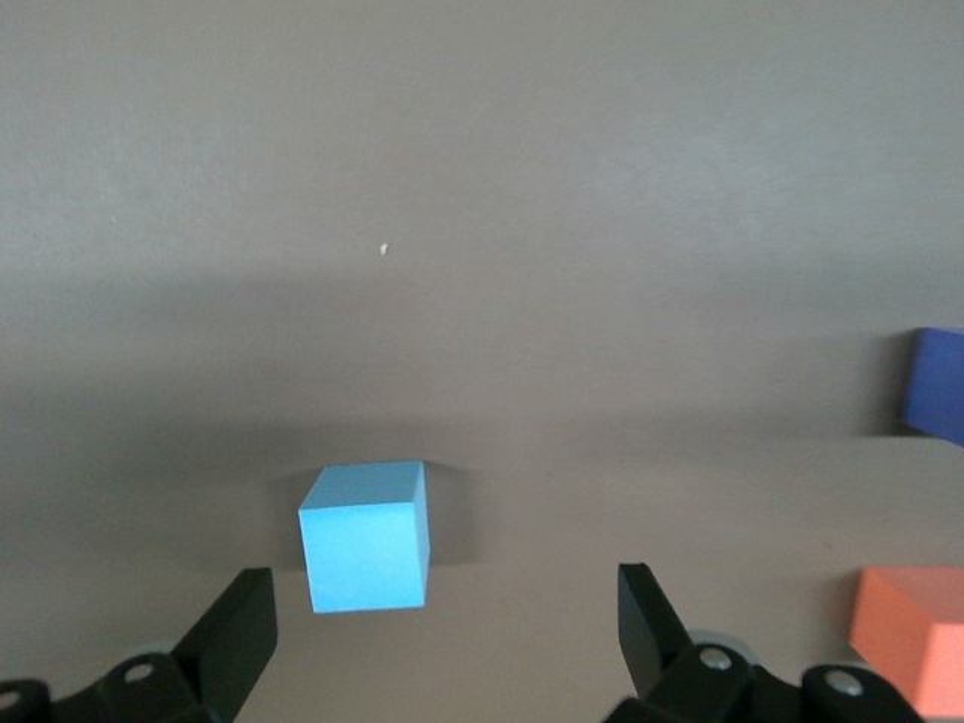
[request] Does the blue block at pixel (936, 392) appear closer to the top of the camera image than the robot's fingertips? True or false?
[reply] true
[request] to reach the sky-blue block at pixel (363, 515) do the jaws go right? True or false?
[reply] false
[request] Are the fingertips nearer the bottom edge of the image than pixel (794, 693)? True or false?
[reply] false
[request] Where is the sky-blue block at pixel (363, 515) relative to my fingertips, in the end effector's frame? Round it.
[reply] left by 5cm, down by 3cm, forward by 13cm
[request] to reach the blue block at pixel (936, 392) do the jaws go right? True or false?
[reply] true
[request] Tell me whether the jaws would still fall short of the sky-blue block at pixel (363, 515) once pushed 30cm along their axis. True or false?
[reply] false
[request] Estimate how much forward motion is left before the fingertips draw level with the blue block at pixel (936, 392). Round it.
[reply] around 16cm
